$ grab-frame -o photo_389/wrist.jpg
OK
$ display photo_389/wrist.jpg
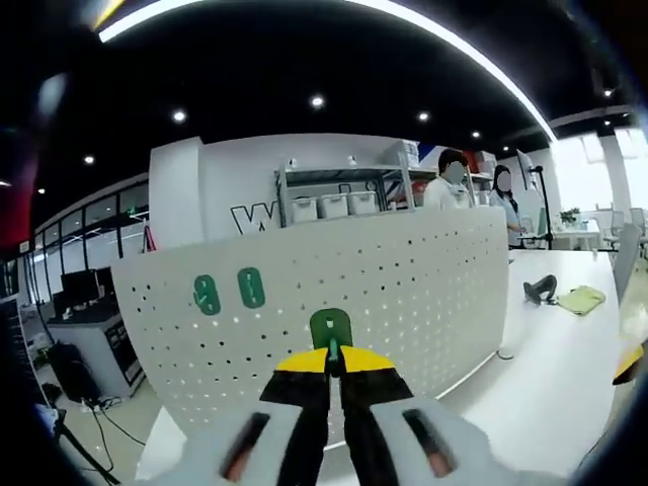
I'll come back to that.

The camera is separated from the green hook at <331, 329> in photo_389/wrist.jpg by 12.5 centimetres.
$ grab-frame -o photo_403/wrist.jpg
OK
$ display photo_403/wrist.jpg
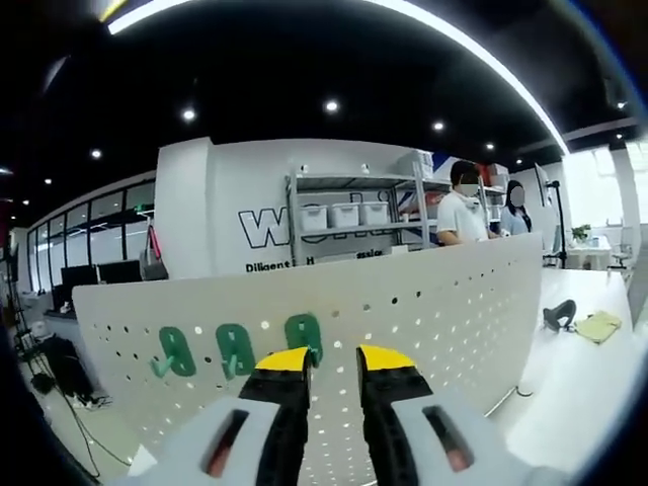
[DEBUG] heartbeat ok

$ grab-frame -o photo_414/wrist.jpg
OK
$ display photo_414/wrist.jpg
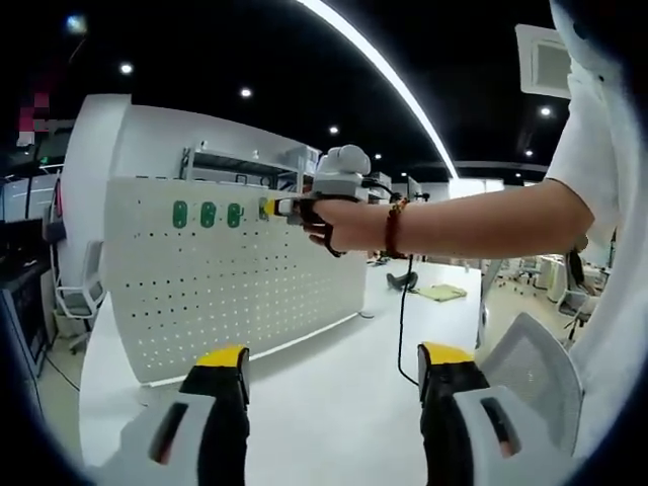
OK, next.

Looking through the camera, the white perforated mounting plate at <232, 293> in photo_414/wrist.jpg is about 37.7 centimetres away.
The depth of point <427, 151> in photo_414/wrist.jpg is 437.5 centimetres.
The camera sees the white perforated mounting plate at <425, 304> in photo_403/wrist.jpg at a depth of 17.8 centimetres.
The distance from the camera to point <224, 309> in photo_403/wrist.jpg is 13.3 centimetres.
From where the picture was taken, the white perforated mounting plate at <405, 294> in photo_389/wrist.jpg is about 27.6 centimetres away.
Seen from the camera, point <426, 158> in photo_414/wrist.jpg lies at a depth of 481.3 centimetres.
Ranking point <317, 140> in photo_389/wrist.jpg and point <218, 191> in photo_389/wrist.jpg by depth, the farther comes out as point <317, 140> in photo_389/wrist.jpg.
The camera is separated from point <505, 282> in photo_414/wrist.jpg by 379.2 centimetres.
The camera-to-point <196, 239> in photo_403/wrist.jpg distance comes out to 200.5 centimetres.
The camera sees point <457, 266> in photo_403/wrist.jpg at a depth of 18.8 centimetres.
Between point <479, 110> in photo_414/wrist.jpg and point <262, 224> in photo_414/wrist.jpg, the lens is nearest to point <262, 224> in photo_414/wrist.jpg.
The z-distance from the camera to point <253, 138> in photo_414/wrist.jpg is 283.0 centimetres.
